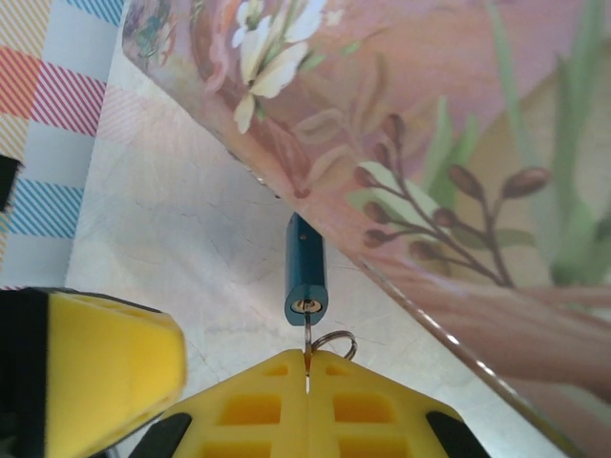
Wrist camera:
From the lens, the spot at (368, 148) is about 5.7cm away.
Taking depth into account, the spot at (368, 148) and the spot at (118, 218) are 41.8cm apart.
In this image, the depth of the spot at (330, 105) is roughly 6.4cm.
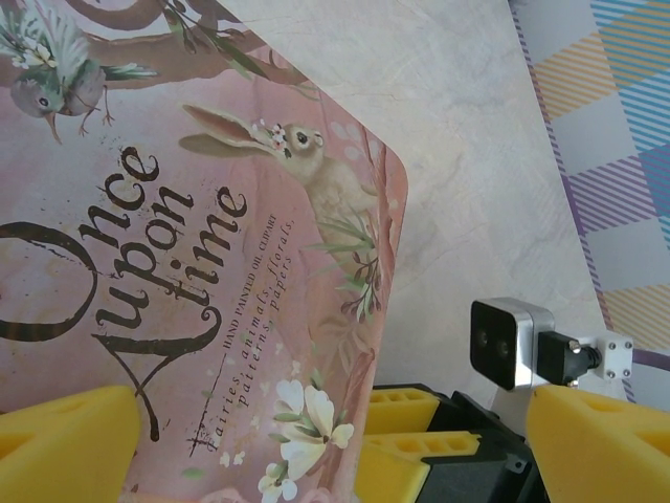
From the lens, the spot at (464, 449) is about 18.3cm away.
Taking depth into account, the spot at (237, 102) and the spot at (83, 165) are 5.3cm apart.
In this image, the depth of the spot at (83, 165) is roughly 10.4cm.
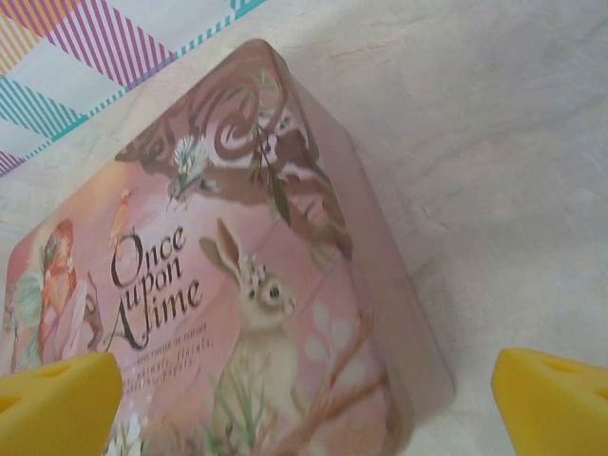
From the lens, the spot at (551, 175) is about 16.9cm away.
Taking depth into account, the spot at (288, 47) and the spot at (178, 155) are 15.5cm apart.
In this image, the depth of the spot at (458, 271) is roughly 18.1cm.
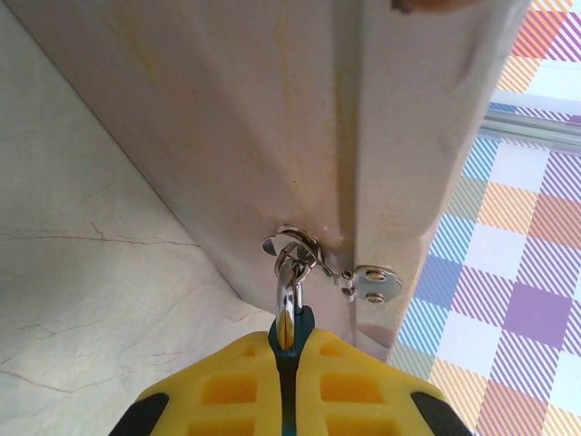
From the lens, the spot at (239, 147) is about 7.8cm away.
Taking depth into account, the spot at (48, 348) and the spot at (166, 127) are 7.1cm apart.
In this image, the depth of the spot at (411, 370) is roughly 63.8cm.
